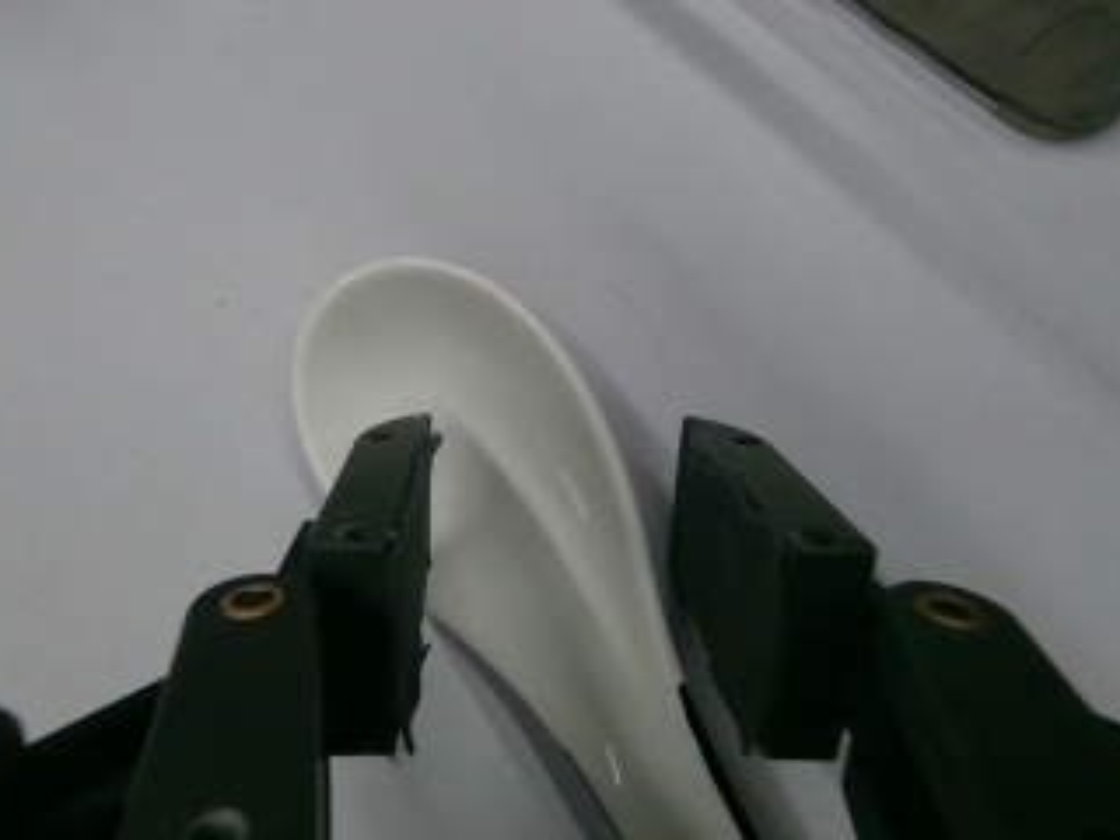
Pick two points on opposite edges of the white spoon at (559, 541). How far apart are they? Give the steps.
Physical span: about 2.7 cm
Endpoints: (453, 629), (626, 487)
Span in the image = sqrt((626 - 453)^2 + (629 - 487)^2) = 224 px
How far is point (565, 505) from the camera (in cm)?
9.3
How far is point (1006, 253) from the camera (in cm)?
12.0
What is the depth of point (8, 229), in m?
0.15
